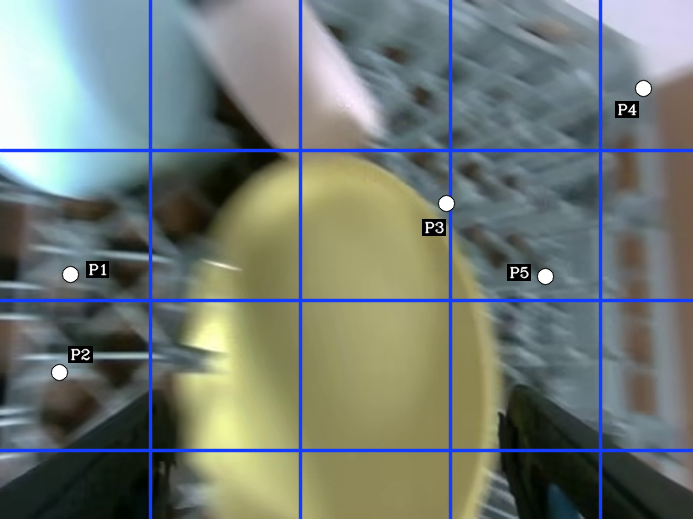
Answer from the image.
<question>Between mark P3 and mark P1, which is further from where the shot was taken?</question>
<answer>mark P3</answer>
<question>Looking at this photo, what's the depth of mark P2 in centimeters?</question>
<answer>about 24.2 centimetres</answer>
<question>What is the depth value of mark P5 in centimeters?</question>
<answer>about 43.3 centimetres</answer>
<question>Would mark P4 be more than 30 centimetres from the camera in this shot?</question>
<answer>yes</answer>
